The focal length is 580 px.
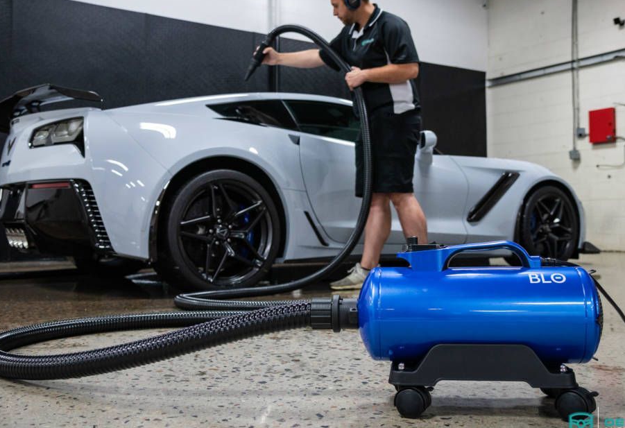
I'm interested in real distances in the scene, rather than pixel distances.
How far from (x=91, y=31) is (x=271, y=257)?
176 inches

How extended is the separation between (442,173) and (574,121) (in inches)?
228

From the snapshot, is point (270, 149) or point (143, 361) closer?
point (143, 361)

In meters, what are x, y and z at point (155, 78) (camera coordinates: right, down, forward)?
(-1.81, -1.57, 6.71)

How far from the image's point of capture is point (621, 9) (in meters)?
8.09

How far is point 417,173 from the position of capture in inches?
147

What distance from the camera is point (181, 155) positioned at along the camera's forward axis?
113 inches

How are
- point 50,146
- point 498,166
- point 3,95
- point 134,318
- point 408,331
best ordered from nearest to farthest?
point 408,331 < point 134,318 < point 50,146 < point 498,166 < point 3,95

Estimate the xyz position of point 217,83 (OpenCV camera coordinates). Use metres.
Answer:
(-1.16, -1.59, 7.10)

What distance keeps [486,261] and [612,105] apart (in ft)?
15.6

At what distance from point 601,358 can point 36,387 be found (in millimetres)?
1466

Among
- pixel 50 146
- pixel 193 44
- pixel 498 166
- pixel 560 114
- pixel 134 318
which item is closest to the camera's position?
pixel 134 318

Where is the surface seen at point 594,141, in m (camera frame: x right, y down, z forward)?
(4.05, -1.04, 8.34)

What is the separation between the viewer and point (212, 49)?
712 cm

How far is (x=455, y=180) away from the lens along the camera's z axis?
3888 mm

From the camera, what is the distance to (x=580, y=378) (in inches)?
55.7

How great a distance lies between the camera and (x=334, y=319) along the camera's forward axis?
1157mm

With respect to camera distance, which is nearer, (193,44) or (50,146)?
(50,146)

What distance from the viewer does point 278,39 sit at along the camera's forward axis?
7544mm

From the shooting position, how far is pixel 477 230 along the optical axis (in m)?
3.97

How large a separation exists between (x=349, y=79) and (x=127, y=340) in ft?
5.76

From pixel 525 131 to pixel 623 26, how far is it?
205 centimetres

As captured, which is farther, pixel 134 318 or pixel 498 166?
pixel 498 166
